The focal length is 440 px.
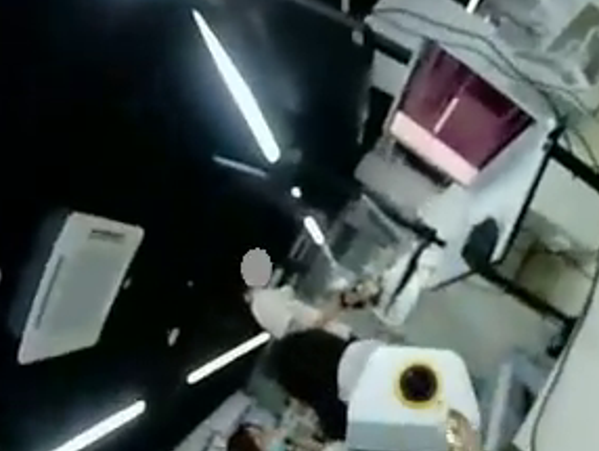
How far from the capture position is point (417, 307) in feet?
5.650

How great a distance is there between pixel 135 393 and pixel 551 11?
5.080 meters

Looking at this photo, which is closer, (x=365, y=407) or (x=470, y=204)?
(x=365, y=407)

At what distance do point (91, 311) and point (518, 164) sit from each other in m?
2.715

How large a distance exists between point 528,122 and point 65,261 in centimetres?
233.1

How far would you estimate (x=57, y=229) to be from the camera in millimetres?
2111

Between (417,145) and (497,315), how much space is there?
3.556 ft

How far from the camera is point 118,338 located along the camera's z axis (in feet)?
12.038

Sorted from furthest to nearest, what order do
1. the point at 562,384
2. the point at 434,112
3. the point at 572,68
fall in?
the point at 572,68 → the point at 434,112 → the point at 562,384

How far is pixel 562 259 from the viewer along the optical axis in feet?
6.484

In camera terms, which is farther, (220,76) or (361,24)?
(220,76)

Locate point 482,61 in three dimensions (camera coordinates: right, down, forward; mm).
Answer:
(257, -255, 596)

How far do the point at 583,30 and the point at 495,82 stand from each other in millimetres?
2569

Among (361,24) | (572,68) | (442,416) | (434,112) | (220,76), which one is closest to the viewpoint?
(442,416)

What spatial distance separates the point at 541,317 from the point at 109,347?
343.3 centimetres

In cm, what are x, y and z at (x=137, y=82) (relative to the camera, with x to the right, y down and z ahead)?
(-102.6, -86.2, 247.8)

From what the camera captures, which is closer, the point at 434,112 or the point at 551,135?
the point at 551,135

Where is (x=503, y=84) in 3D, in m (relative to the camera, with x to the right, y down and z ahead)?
(0.288, -0.219, 0.589)

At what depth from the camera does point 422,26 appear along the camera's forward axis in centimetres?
411.7

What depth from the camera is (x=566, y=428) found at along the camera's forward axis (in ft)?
1.120

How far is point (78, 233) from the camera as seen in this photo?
221.5cm

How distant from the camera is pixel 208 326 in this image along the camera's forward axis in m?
5.097

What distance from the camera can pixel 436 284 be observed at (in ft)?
2.679
